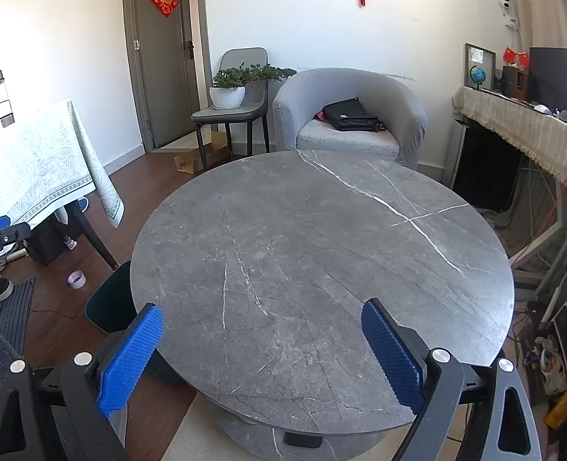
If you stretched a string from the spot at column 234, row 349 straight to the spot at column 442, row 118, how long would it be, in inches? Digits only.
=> 70.5
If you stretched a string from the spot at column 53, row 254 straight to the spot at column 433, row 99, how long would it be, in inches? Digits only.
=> 93.2
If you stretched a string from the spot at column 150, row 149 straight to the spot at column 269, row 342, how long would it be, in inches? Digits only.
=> 100.1
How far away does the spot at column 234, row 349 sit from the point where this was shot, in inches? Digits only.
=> 6.9
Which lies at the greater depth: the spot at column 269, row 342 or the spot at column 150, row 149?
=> spot at column 150, row 149
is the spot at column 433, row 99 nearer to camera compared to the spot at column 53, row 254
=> no
